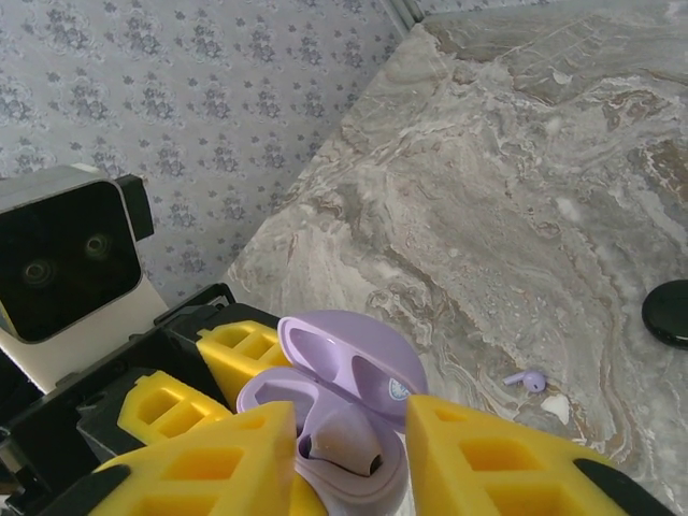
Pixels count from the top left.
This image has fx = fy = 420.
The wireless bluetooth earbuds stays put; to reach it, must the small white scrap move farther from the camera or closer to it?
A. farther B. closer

B

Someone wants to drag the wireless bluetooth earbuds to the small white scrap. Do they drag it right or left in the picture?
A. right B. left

A

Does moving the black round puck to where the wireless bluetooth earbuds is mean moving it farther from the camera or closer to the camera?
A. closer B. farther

A

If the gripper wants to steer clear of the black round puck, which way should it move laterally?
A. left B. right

A

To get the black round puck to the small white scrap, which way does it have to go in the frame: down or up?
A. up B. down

B

